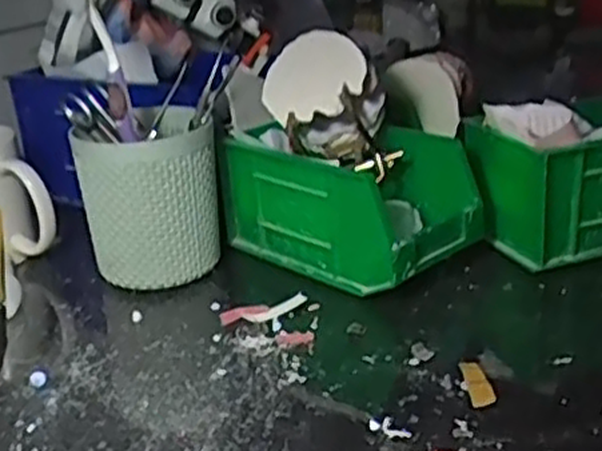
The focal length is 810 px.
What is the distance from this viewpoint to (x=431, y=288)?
1.756 feet

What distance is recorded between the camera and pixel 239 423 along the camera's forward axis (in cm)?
42.0

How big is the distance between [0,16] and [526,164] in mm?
805

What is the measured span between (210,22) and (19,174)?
7.45 inches

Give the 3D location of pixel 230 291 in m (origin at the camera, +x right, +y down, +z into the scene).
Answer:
(-0.049, 0.046, 0.567)

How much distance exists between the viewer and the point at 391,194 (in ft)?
2.002

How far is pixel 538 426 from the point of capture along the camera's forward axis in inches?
15.80

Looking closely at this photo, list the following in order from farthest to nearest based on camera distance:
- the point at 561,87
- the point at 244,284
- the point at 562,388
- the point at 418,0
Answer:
the point at 561,87 > the point at 418,0 > the point at 244,284 > the point at 562,388

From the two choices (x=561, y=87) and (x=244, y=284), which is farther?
(x=561, y=87)

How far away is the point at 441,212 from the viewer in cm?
57.9

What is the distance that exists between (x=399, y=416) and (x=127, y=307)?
21.7cm

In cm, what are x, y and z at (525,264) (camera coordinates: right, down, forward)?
(15.3, 2.7, 55.7)

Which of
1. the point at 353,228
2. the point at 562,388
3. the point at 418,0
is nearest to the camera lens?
the point at 562,388

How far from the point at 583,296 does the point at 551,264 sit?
0.139 feet

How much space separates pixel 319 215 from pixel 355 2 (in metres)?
0.760

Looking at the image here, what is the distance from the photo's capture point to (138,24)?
0.717 m

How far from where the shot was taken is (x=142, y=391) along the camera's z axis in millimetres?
452

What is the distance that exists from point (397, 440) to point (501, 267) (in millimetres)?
197

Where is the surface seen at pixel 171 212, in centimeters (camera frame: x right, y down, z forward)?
(-8.7, -0.8, 54.3)

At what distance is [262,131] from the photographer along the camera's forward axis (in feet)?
2.006

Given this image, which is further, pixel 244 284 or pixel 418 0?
pixel 418 0

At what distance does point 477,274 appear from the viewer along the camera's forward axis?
550 mm
